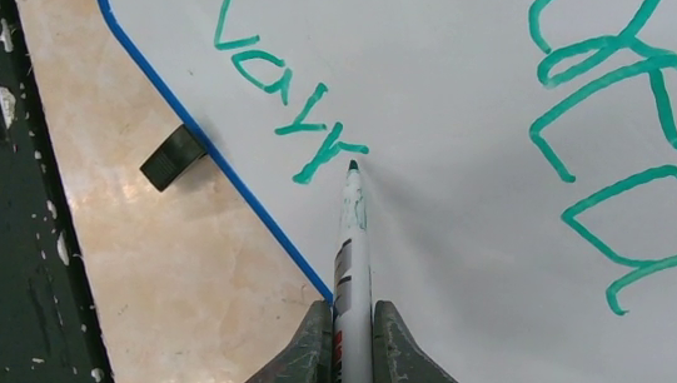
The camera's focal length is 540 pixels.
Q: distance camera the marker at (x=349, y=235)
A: ~151 mm
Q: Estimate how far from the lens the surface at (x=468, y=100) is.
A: ~157 mm
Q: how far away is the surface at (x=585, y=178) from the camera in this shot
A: ~148 mm
